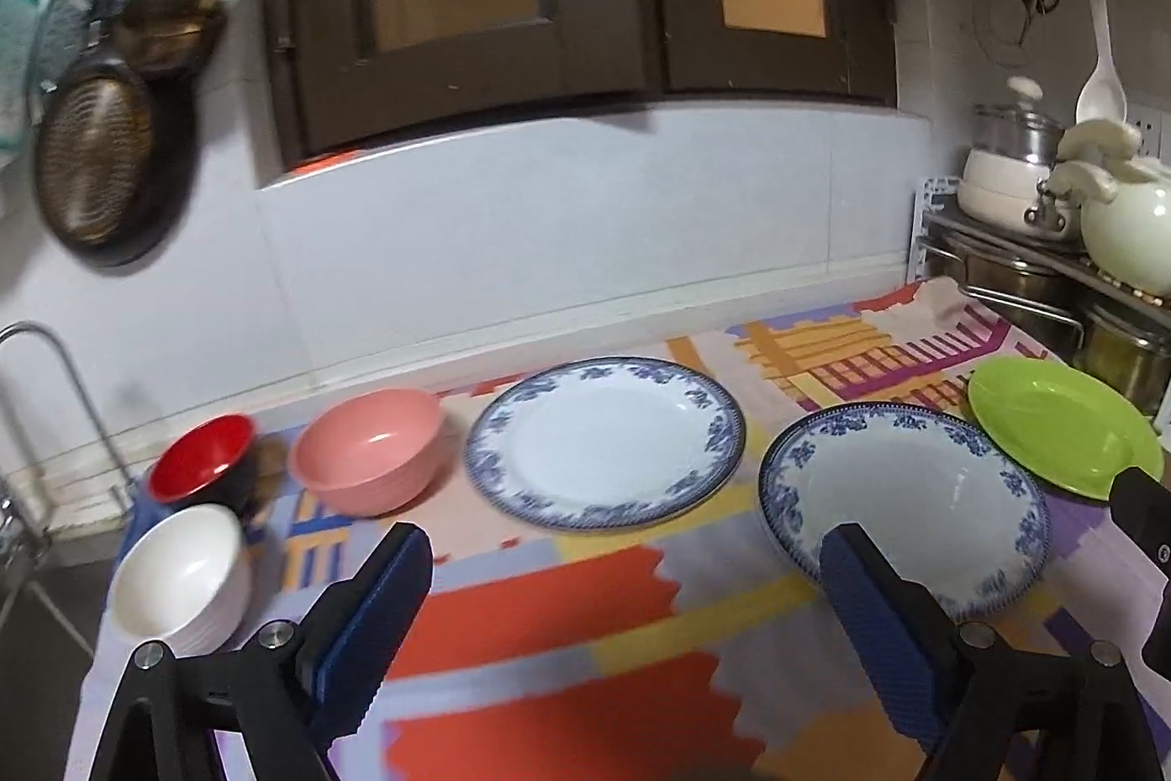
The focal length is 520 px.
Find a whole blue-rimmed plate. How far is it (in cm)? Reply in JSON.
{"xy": [605, 442], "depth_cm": 39.7}
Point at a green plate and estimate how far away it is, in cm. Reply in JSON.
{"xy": [1049, 415], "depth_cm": 36.1}
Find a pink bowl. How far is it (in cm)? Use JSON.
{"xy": [371, 450], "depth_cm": 38.5}
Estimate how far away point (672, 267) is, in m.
0.506
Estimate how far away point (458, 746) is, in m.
0.196
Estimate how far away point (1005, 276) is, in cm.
44.9
